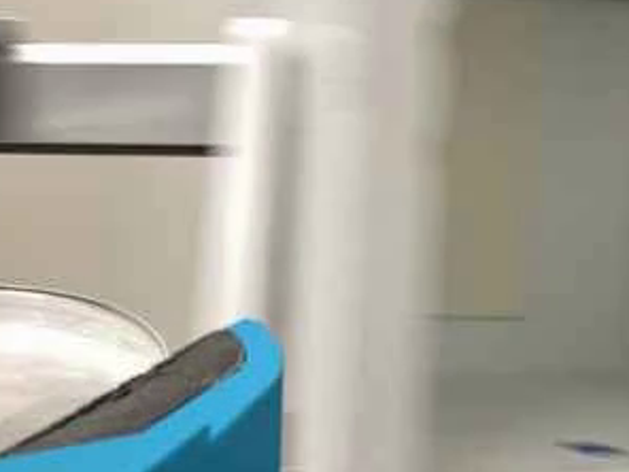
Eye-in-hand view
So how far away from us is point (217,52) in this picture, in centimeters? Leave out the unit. 41.1
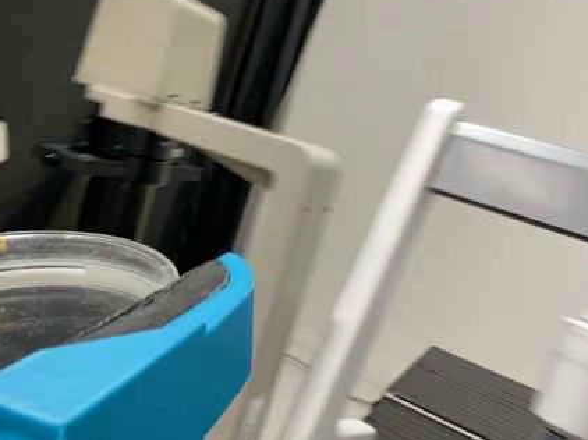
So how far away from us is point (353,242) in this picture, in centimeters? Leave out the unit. 111.9
